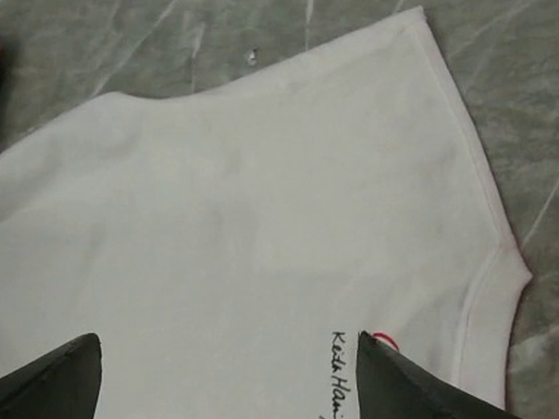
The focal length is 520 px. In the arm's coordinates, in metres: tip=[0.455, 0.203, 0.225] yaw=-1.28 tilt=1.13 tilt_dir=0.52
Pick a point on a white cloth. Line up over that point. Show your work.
White cloth: pixel (288, 206)
Spot straight below the gripper: (383, 370)
Gap right in the image ≈ -0.062 m
Gap up in the image ≈ 0.119 m
Image right, in the arm's axes = (cos(yaw), sin(yaw)) = (cos(-1.28), sin(-1.28)) = (0.287, -0.958)
Image up, in the arm's axes = (-sin(yaw), cos(yaw)) = (0.958, 0.287)
Move = gap right · image right + gap up · image up = -0.062 · (0.287, -0.958) + 0.119 · (0.958, 0.287) = (0.096, 0.094) m
Goal = tip + move = (0.455, 0.203) + (0.096, 0.094) = (0.551, 0.297) m
Distance to move = √(0.096² + 0.094²) = 0.134 m
Lined up before the move (within 0.02 m)? 0.134 ≥ 0.02, so no
